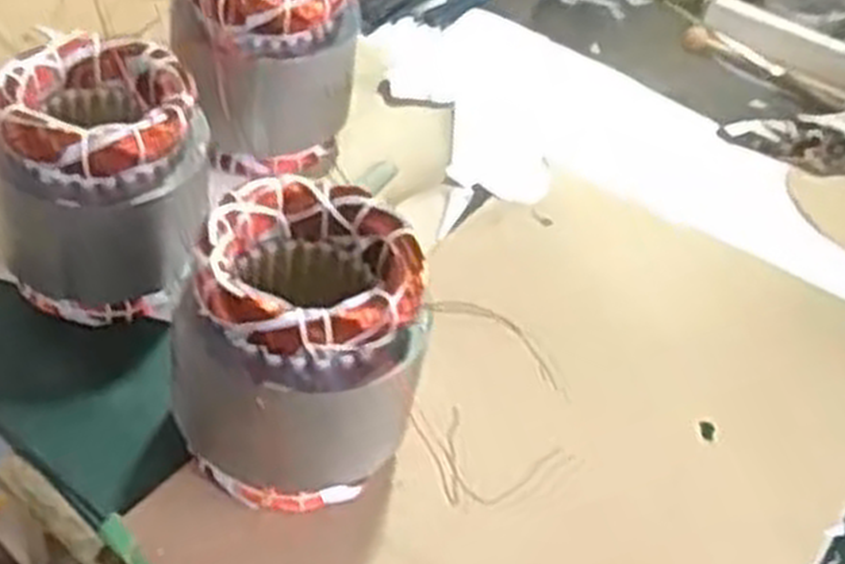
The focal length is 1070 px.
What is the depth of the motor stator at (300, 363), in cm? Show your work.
Endpoints: (298, 175), (298, 512)
Actual span ≈ 20.5 cm
Apparent span = 512 − 175 = 337 px
Distance from the camera = focal length × actual span ÷ apparent span = 1070 × 20.5 ÷ 337 = 65.1 cm
